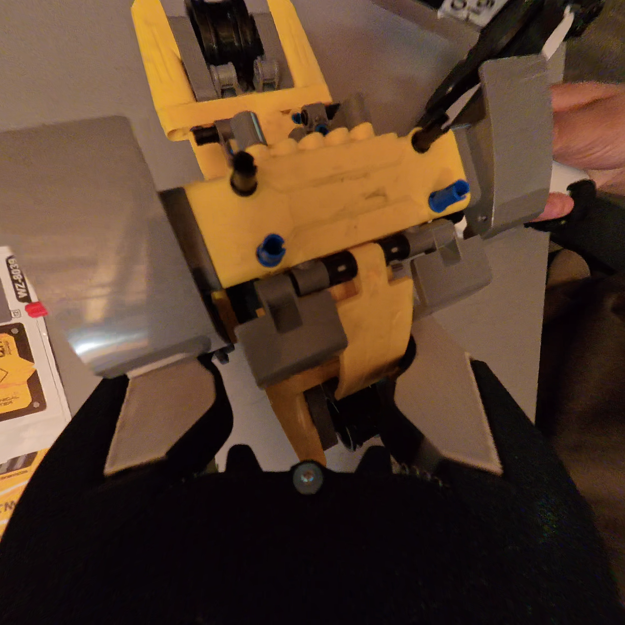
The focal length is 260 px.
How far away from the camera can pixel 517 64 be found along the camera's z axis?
0.251 ft

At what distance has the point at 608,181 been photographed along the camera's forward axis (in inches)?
6.49

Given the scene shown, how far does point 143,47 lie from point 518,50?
159 mm

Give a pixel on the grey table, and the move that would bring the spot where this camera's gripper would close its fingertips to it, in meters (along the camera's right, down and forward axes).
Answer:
[67,67], offset (-0.139, -0.124, -0.004)

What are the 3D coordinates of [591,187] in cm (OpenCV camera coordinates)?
(17.9, -8.0, 16.8)

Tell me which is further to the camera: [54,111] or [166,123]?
[54,111]

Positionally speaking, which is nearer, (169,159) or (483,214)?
(483,214)

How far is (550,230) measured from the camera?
0.617 ft

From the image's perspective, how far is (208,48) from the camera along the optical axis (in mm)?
98

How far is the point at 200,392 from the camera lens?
0.07 meters

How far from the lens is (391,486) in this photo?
5.1cm

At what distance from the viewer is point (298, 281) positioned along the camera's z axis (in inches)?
2.65

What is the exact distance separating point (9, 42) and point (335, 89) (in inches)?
7.34

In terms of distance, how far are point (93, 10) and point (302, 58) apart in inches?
5.79

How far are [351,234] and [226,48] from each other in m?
0.10

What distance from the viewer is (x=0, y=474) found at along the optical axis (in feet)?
0.47

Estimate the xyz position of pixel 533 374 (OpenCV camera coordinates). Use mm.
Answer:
(201, 57, 238)

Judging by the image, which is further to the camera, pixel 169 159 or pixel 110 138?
pixel 169 159
